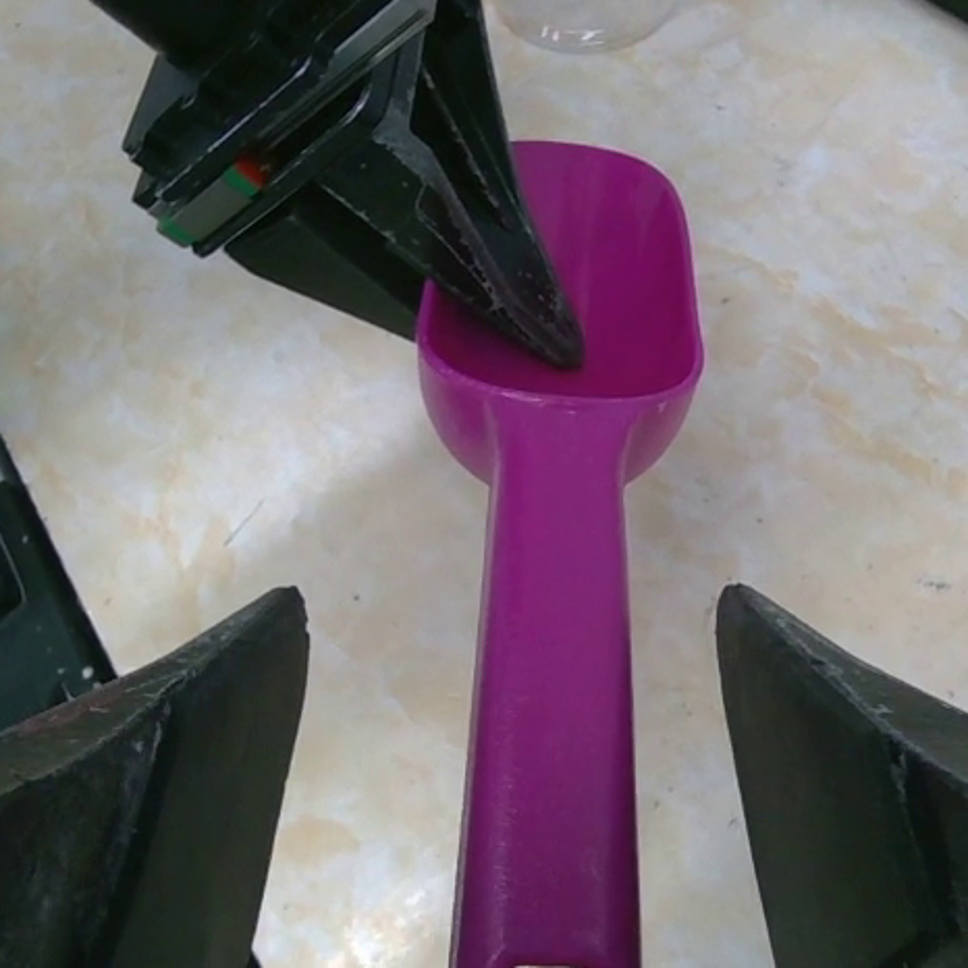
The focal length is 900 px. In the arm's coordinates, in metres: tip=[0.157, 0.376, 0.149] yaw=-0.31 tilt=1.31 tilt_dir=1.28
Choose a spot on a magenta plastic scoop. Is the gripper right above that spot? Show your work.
Magenta plastic scoop: at (557, 435)
Where the gripper would land: (512, 607)
Offset right in the picture: about 0.008 m
Offset up in the picture: about 0.028 m
Picture right, in the arm's axes = (cos(yaw), sin(yaw)) = (cos(-0.31), sin(-0.31)) = (0.952, -0.305)
Picture up, in the arm's axes = (-sin(yaw), cos(yaw)) = (0.305, 0.952)
Move = offset right * picture right + offset up * picture up = 0.008 * (0.952, -0.305) + 0.028 * (0.305, 0.952) = (0.016, 0.024) m
New position = tip + move = (0.157, 0.376) + (0.016, 0.024) = (0.173, 0.400) m
Distance to move = sqrt(0.016^2 + 0.024^2) = 0.029 m
Lined up (within 0.02 m)? 0.029 >= 0.02, so no
